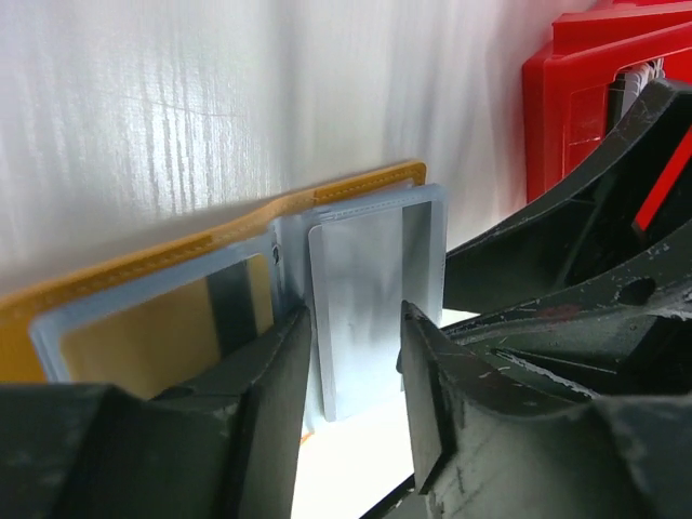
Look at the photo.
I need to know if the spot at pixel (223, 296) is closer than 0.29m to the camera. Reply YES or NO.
YES
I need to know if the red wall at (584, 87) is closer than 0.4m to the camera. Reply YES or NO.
YES
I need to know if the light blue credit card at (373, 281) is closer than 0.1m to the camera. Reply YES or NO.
NO
